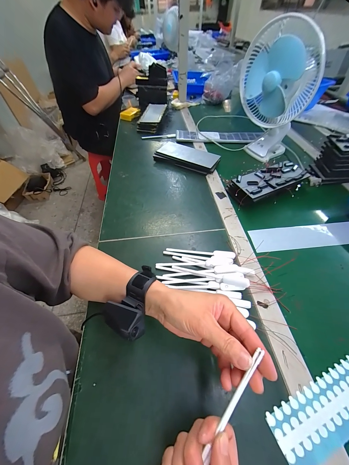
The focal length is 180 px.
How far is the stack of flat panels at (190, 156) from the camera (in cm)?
60.4
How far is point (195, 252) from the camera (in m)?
0.38
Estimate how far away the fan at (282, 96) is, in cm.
52.5
